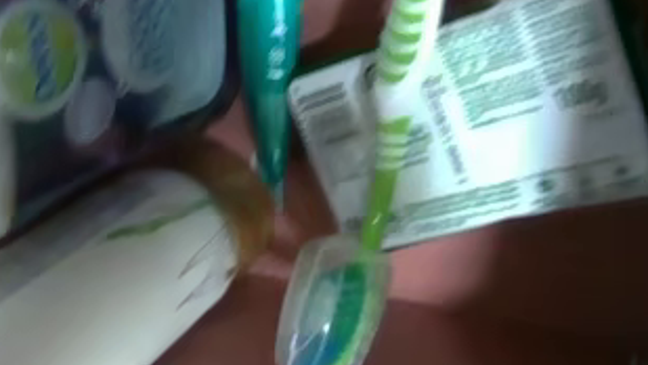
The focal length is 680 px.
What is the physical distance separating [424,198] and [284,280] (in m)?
0.082

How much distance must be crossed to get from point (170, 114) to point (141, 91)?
1.6 cm

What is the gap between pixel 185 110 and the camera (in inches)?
7.17

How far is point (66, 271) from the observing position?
16.0 cm

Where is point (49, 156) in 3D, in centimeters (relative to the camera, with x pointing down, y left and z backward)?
(-0.5, 5.6, -14.3)

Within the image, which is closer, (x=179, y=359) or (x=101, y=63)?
(x=101, y=63)

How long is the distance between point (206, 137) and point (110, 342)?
8.3cm

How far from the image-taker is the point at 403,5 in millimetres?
154

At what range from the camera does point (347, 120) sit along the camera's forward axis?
17.4 cm

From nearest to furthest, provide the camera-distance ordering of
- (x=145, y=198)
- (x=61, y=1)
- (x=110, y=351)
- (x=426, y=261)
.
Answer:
1. (x=61, y=1)
2. (x=110, y=351)
3. (x=145, y=198)
4. (x=426, y=261)

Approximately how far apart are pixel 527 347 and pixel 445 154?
0.074 m

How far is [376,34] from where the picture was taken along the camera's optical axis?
193mm

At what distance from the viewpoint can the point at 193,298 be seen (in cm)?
19.0

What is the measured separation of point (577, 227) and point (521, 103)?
54 mm

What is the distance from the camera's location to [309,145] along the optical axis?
0.597 feet

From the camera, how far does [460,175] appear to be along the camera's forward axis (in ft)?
0.547

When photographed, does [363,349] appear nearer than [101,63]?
No

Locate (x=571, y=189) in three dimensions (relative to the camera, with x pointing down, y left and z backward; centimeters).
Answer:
(0.2, -5.9, -15.9)

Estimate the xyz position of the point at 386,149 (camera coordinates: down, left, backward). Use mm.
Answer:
(-8, -16, -168)

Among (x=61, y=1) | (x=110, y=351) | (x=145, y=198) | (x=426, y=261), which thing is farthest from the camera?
(x=426, y=261)

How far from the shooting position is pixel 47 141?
0.462ft

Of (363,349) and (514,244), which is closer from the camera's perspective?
(363,349)

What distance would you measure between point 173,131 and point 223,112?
27 millimetres
